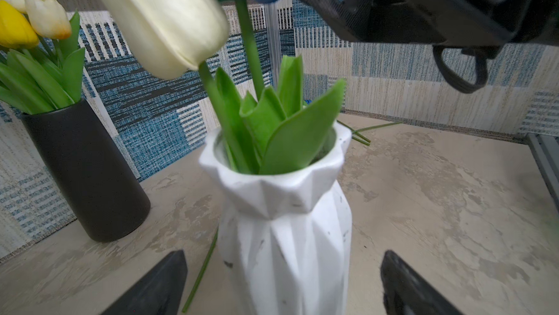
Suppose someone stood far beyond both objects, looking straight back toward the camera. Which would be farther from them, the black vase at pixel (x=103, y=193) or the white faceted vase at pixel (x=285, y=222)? the white faceted vase
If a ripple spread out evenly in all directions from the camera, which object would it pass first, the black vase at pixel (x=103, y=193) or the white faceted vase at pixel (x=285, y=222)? the white faceted vase
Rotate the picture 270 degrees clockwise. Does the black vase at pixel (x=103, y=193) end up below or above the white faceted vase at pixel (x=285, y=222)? below
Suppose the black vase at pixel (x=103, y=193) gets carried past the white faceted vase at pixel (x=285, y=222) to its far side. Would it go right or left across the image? right
